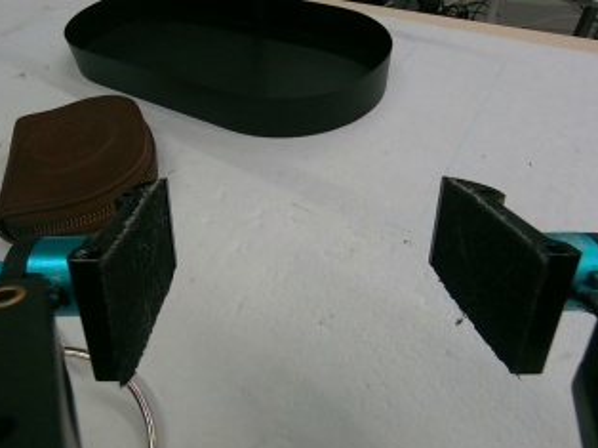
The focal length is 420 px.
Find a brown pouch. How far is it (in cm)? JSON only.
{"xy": [84, 145], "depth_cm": 24.1}
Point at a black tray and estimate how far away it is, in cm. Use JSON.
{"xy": [269, 67], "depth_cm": 34.3}
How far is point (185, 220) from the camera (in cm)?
23.1
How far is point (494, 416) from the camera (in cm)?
15.0
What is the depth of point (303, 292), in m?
0.19
